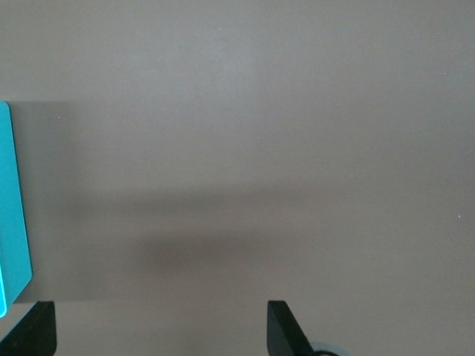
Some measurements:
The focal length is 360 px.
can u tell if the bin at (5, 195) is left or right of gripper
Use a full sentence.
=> To bring the tool in line with the bin at (5, 195), nudge it left.
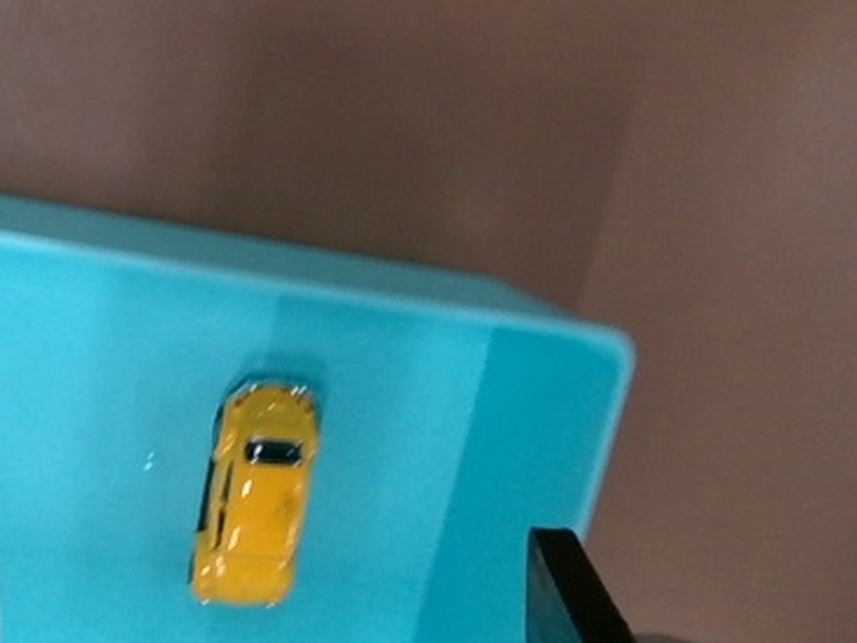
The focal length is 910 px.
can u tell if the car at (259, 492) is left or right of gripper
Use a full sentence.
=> To bring the tool in line with the car at (259, 492), nudge it left.
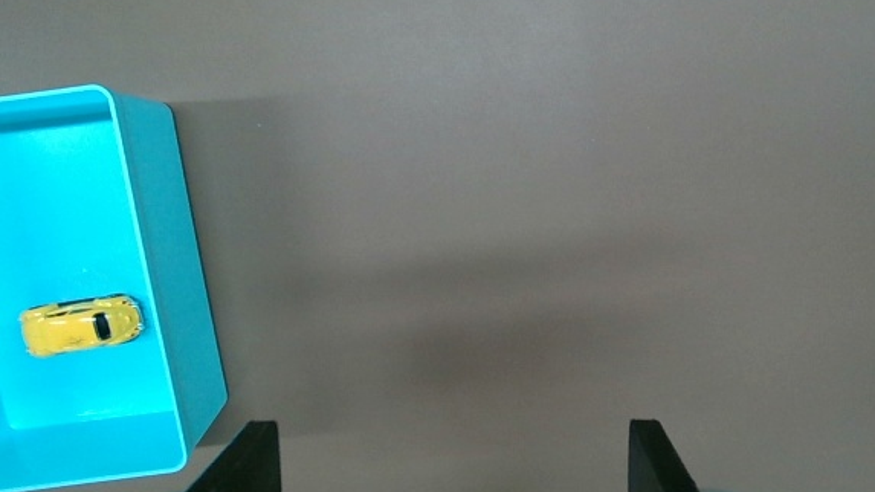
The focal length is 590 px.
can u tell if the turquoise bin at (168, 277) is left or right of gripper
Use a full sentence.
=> To bring the tool in line with the turquoise bin at (168, 277), nudge it left.
